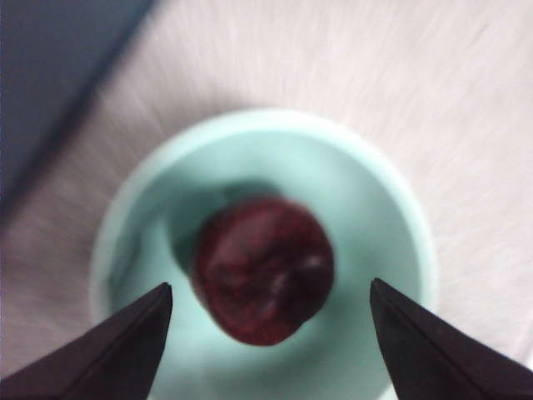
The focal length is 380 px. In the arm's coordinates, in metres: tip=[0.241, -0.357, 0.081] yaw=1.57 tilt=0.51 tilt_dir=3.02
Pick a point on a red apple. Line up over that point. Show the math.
Red apple: at (261, 275)
Spot straight below the gripper: (273, 289)
Error right in the picture: about -0.004 m
Error up in the picture: about 0.005 m
Picture right, in the arm's axes = (cos(yaw), sin(yaw)) = (cos(1.57), sin(1.57)) = (0.001, 1.000)
Picture up, in the arm's axes = (-sin(yaw), cos(yaw)) = (-1.000, 0.001)
Move = error right * picture right + error up * picture up = -0.004 * (0.001, 1.000) + 0.005 * (-1.000, 0.001) = (-0.005, -0.004) m
Target = tip + move = (0.241, -0.357) + (-0.005, -0.004) = (0.236, -0.361) m
Length of the move = sqrt((-0.005)^2 + (-0.004)^2) = 0.006 m
Lined up already (within 0.02 m)? 0.006 < 0.02, so yes
